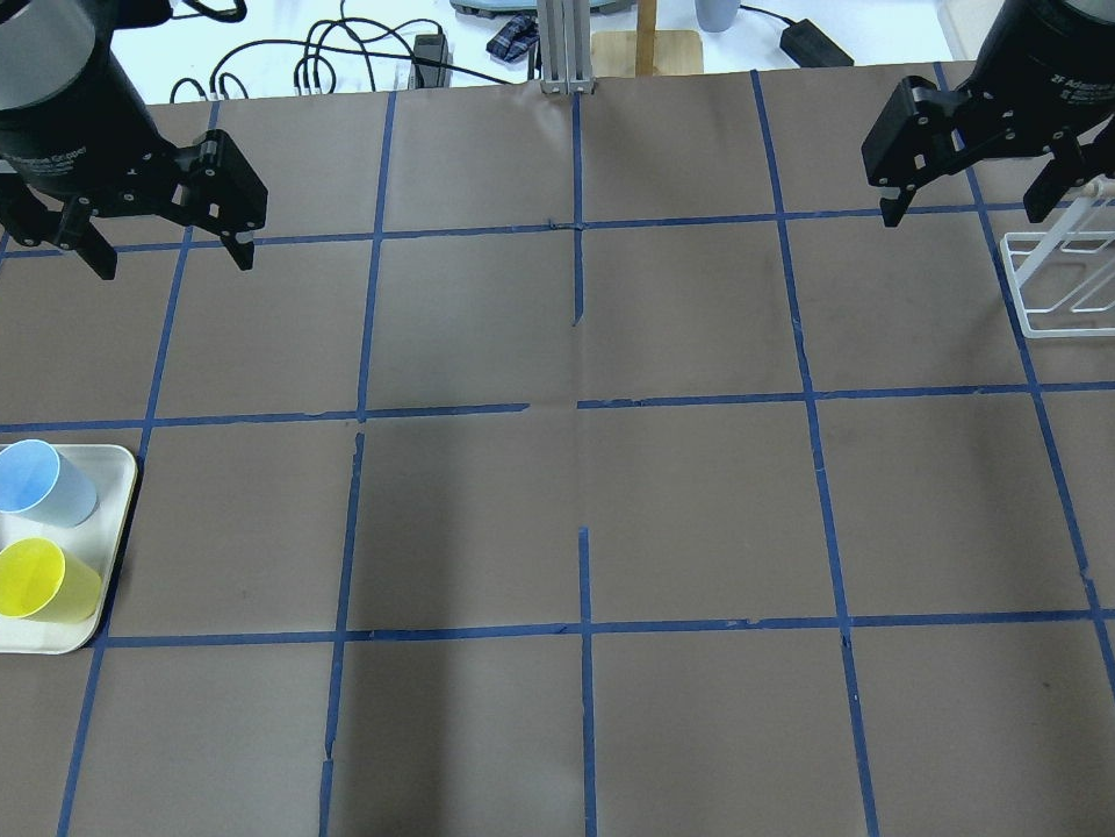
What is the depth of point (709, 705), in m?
0.748
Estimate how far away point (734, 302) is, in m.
0.921
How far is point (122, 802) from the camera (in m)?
0.744
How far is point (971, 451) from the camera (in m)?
0.835
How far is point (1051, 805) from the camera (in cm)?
70.2
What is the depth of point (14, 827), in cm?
74.2
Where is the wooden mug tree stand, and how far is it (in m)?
(646, 50), 1.137 m
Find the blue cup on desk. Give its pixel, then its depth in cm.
(714, 15), 118.1 cm
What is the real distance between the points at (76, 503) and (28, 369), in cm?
22.6
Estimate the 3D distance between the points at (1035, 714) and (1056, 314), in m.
0.432
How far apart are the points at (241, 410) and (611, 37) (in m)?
0.764
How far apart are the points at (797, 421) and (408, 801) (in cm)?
53.3
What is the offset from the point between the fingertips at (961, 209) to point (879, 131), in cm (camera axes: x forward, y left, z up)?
-5.4, 7.3, 3.1
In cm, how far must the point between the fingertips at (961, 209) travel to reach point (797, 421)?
36.9
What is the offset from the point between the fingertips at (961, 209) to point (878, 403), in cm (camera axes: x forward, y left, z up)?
34.6, -8.1, -11.8
